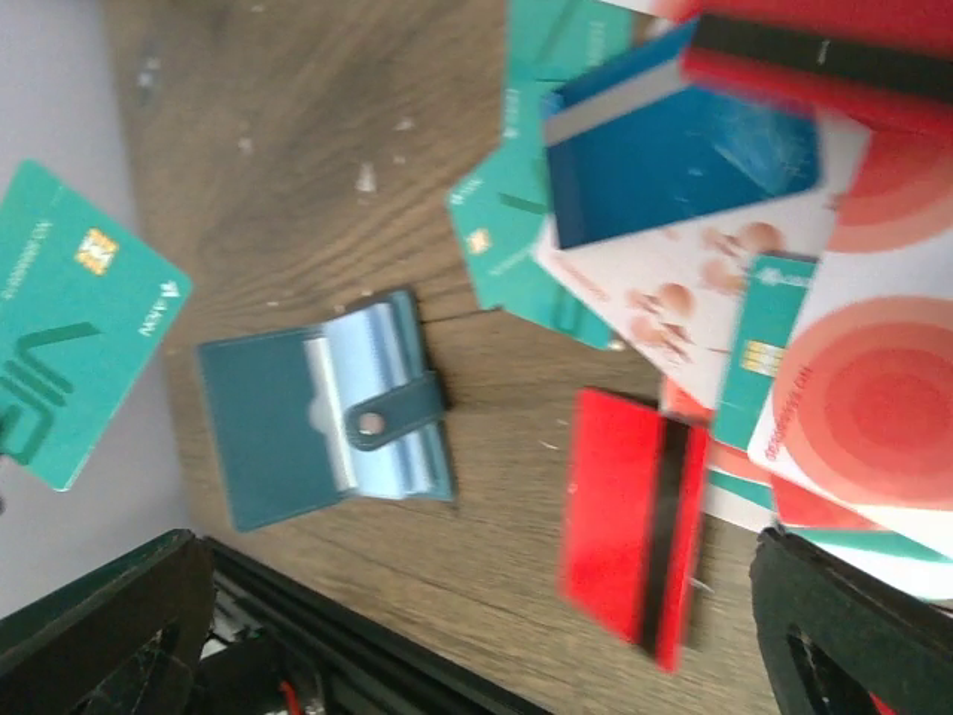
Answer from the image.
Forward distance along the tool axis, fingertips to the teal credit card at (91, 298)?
7.9 centimetres
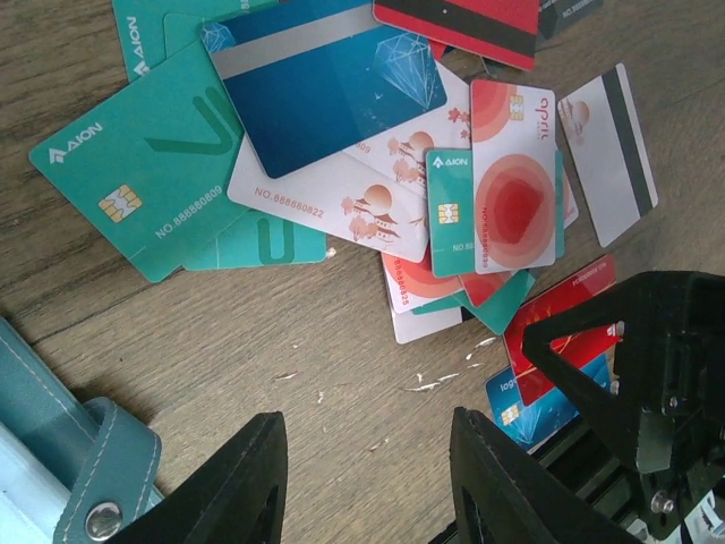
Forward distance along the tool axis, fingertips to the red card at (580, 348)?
13.8 centimetres
